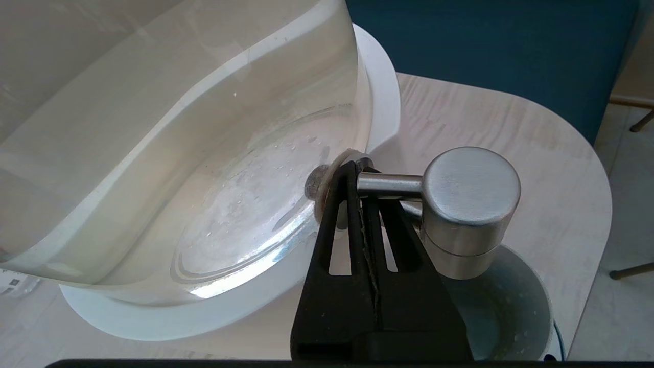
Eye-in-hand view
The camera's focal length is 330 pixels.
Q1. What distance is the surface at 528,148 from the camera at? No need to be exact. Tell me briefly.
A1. 37 cm or so.

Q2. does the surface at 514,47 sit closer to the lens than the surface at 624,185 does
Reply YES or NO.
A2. YES

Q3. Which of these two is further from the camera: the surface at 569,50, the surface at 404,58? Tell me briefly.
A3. Looks like the surface at 404,58.

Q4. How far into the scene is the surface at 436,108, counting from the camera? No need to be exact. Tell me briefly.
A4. I'd estimate 44 cm.

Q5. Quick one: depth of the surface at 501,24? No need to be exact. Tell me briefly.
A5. Roughly 84 cm.

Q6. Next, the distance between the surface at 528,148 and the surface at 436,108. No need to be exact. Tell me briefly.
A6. Around 12 cm, point to point.

